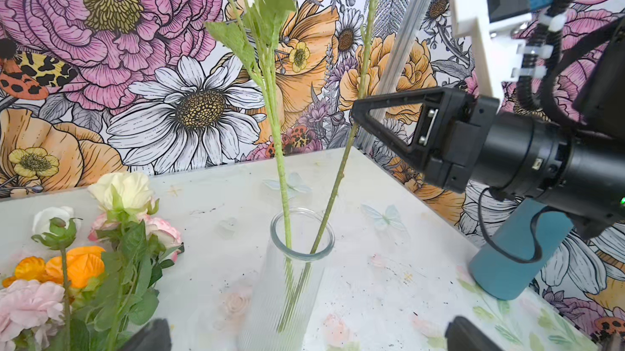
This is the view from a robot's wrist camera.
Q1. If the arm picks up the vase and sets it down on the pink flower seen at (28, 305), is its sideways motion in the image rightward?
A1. no

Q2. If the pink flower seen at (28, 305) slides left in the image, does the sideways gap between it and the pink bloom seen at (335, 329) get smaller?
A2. no

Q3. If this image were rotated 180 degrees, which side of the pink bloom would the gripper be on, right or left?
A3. right

